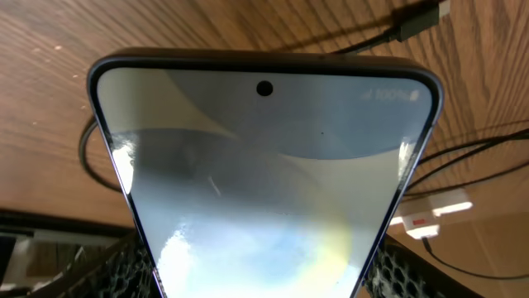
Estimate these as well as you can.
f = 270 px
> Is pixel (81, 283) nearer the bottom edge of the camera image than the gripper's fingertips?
yes
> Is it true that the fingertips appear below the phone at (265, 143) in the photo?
yes
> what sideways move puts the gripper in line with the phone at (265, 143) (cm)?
right by 0.1
